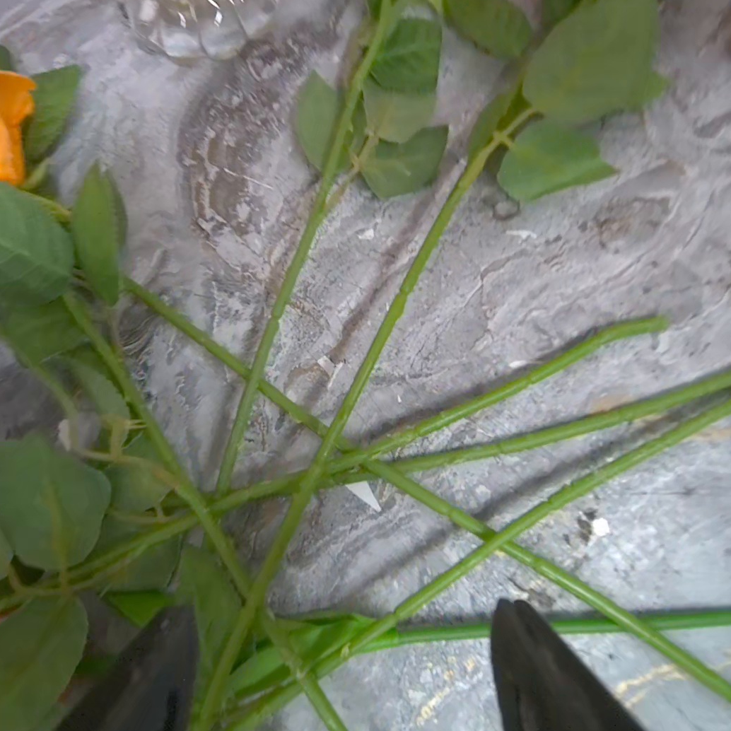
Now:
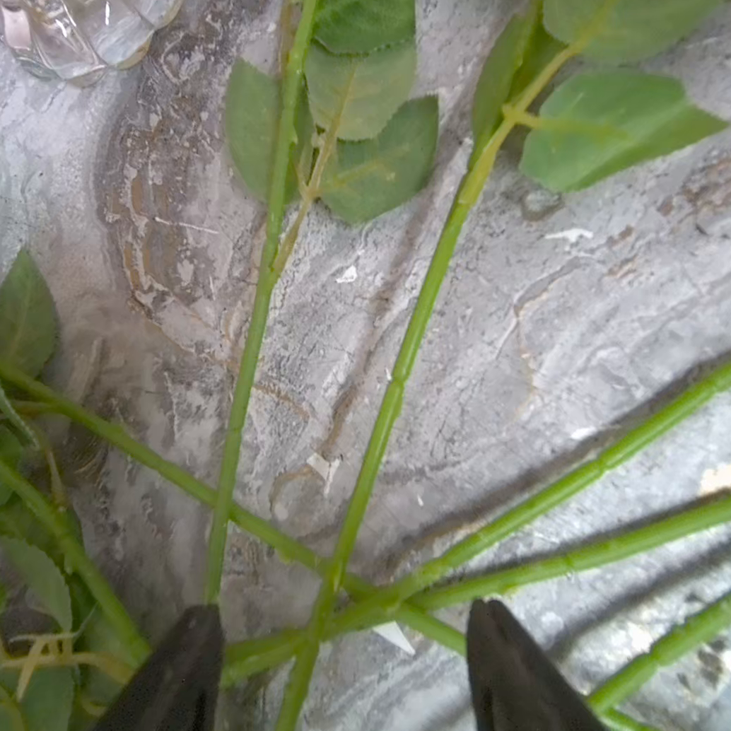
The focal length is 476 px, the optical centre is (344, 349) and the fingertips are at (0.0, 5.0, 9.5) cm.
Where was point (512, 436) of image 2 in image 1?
[469, 360]
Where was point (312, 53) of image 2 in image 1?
[367, 80]
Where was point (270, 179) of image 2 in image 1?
[326, 153]
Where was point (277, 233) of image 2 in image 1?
[328, 188]
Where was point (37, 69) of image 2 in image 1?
[145, 44]
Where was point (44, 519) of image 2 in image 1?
[109, 362]
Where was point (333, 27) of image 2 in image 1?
[383, 67]
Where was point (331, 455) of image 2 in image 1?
[336, 359]
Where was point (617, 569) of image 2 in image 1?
[530, 458]
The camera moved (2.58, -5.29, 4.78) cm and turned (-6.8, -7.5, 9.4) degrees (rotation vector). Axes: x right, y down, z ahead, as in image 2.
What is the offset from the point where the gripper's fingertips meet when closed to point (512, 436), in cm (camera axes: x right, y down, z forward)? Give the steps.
Match in image 1: (469, 360)
Lens distortion: small
Without the rotation = (469, 360) rotated by (6.8, 7.5, -9.4) degrees = (535, 276)
Parallax in y = 276 - 436 = -160 px
Pixels from centre = 276 - 349 = -73 px
Depth = (focal length * move down - pixels from centre * move ahead) / parallax = (476 * (-5.29) - (-73) * 4.78) / (-160) = (-2518.04 - (-348.94)) / (-160) = -2169.1 / (-160) = 13.6 cm
Right of the camera: about 4.8 cm
Down from the camera: about 2.3 cm
From the fingertips = (right, down, depth) - fingertips = (4.8, 2.3, 13.6) - (0.0, 5.0, 9.5) = (4.8, -2.7, 4.1) cm
If I closed now, would that point be between the fingertips? no
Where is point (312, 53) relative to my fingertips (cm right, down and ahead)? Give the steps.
Match in image 1: (367, 80)
Lens distortion: small
Without the rotation = (367, 80) rotated by (6.8, 7.5, -9.4) degrees = (381, -9)
Parallax in x = 381 - 312 = 69 px
Pixels from centre = 381 - 344 = 37 px
Depth = (focal length * move right - pixels from centre * move ahead) / parallax = (476 * 2.58 - 37 * 4.78) / 69 = (1228.08 - 176.86) / 69 = 1051.22 / 69 = 15.2 cm
Right of the camera: about -1.0 cm
Down from the camera: about -8.9 cm
From the fingertips = (right, down, depth) - fingertips = (-1.0, -8.9, 15.2) - (0.0, 5.0, 9.5) = (-1.0, -13.9, 5.7) cm
If I closed now, would that point be between the fingertips? no
